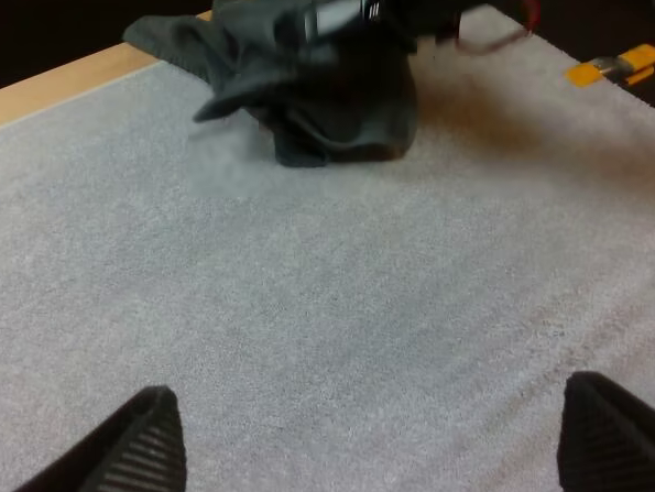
Measured from the camera, the orange clip at 615,67 is 72.1cm away.
The estimated distance from the orange clip at 615,67 to the towel at 308,95 is 35.7cm.
Seen from the camera, the towel at 308,95 lies at a depth of 58.8cm.
Comparing pixel 328,64 with pixel 647,72, the object at greater depth is pixel 647,72.
Given pixel 566,42 and pixel 235,134, the farther one from the lens is pixel 566,42.
Seen from the camera, pixel 625,323 lies at a depth of 51.2cm.
A straight line from pixel 299,102 to pixel 647,72 would be 39.9cm long.
Pixel 299,102 appears at a camera distance of 58.4cm.
